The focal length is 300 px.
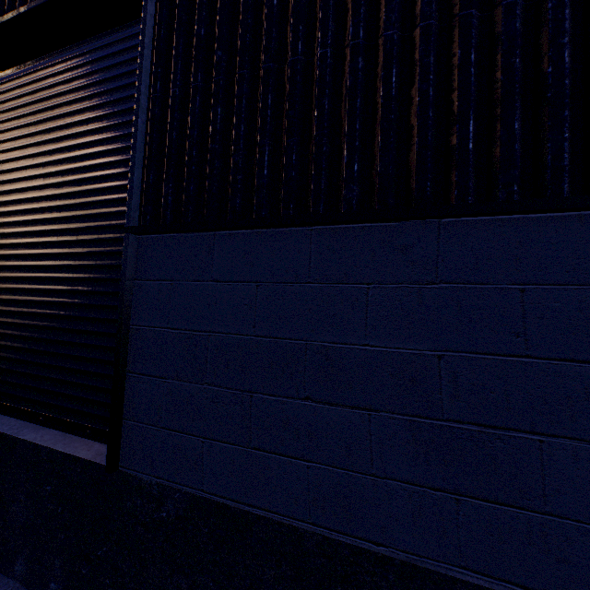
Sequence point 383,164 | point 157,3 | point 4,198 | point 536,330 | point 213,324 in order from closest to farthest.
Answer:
point 536,330
point 383,164
point 213,324
point 157,3
point 4,198

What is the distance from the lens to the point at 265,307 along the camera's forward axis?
159 centimetres

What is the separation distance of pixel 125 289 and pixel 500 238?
206 centimetres

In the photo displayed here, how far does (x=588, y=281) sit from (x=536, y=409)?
0.53 metres

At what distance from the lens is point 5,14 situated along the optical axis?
2674mm

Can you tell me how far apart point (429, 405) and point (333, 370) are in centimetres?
44

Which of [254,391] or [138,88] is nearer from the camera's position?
[254,391]

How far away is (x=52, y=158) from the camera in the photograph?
2.64 m

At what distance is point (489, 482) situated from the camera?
1196mm

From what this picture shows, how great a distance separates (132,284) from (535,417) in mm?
2217

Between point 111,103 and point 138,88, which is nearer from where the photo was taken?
point 138,88

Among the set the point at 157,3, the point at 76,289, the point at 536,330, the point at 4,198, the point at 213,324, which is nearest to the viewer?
the point at 536,330

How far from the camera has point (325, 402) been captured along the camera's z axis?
56.9 inches

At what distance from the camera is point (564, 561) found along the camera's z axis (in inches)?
43.3

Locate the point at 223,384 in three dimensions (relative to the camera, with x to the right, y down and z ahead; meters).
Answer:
(-0.40, 0.50, 1.65)

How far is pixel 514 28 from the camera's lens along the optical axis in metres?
1.27

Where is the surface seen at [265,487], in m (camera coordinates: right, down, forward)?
(-0.15, 0.99, 1.52)

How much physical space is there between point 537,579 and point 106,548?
2.30 meters

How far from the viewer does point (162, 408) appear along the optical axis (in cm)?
178

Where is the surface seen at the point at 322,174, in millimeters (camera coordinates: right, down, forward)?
(141, -623, 1528)

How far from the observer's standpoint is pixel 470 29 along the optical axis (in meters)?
1.33

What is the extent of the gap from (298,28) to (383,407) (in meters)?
2.05
